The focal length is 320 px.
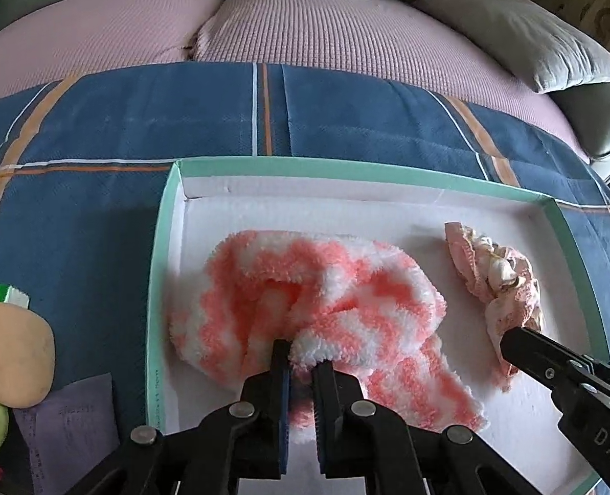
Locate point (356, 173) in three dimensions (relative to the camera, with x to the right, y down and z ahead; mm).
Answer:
(29, -42, 173)

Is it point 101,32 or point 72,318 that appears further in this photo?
point 101,32

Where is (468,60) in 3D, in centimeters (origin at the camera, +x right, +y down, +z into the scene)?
(26.7, -31.1, 39.8)

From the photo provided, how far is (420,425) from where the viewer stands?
0.371ft

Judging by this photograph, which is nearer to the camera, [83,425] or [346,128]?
[83,425]

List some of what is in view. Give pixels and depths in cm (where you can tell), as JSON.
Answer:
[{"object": "fluffy striped sock", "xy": [324, 296], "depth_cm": 10.5}, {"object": "green-rimmed tray", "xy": [569, 258]}]

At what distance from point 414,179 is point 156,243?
14.8cm

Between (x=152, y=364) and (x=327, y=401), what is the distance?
67 millimetres

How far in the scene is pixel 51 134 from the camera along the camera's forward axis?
177mm

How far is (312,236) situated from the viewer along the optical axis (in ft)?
0.356

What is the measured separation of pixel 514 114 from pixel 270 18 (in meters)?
0.379

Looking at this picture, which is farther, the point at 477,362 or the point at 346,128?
the point at 346,128

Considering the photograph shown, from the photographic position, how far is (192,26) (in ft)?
1.232

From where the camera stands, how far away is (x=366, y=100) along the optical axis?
25.6 centimetres

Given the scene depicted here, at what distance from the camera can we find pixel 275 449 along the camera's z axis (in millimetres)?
64

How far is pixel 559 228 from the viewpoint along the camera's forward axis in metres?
0.199

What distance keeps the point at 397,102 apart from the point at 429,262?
6.78 inches

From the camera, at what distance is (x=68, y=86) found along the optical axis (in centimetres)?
21.5
